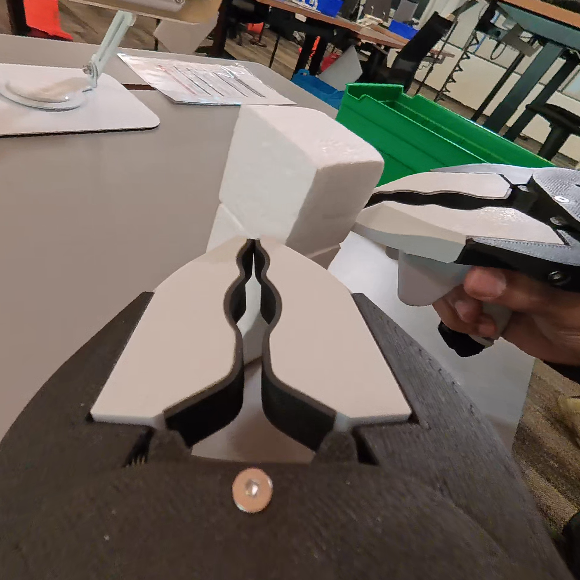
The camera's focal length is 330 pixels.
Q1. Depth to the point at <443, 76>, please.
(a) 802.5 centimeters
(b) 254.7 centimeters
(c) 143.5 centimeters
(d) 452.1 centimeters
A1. d

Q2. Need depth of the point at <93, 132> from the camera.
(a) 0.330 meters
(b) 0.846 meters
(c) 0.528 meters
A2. a

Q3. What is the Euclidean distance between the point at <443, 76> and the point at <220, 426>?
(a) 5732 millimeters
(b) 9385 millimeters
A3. a

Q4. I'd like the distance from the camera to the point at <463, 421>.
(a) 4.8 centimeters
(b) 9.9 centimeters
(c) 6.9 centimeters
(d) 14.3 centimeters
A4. c

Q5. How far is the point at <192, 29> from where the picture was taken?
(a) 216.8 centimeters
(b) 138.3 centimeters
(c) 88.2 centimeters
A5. a

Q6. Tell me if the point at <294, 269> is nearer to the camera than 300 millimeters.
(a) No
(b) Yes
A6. b

